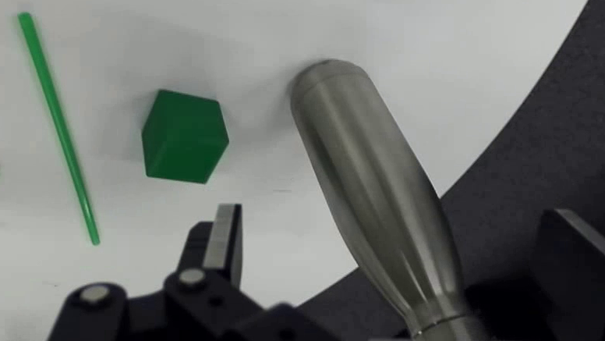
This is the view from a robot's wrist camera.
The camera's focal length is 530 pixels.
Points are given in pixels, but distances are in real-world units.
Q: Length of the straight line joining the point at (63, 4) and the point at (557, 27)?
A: 39.5 centimeters.
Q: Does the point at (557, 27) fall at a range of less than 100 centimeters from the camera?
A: Yes.
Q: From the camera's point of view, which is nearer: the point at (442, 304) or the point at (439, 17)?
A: The point at (442, 304).
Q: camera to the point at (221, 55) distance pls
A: 39.6 centimeters.
